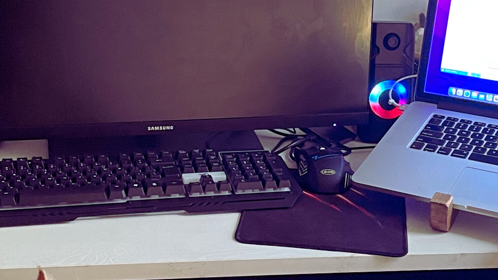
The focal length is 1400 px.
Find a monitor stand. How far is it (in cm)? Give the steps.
Position in the image: (155, 142)
Opposite edges: (48, 146), (256, 140)
Span in the image = √((256 − 48)² + (146 − 140)²) = 208 px
True span ≈ 25.3 cm
Distance = focal length × true span ÷ span in the image = 1400 × 25.3 ÷ 208 = 170.3 cm
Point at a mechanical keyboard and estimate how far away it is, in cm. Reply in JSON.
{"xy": [111, 186], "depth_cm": 152.9}
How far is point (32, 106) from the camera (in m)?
1.625
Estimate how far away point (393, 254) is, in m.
1.465
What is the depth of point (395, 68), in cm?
174.7
